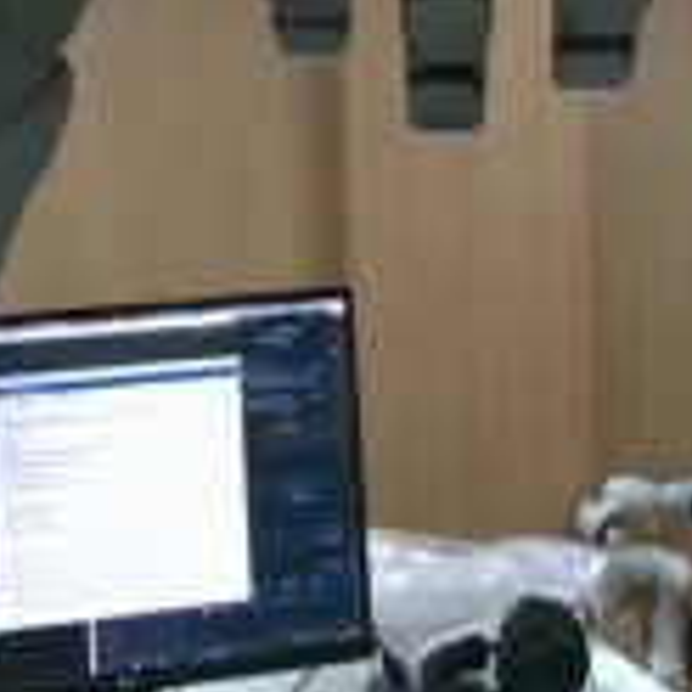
Operator: depth check: the surface at [548, 267] vs the surface at [329, 542], which is farther
Robot: the surface at [548, 267]
Operator: depth check: the surface at [531, 475] vs the surface at [357, 565], which is farther
Robot: the surface at [531, 475]
Operator: depth check: the surface at [340, 143] vs the surface at [481, 582], which is farther
Robot: the surface at [340, 143]
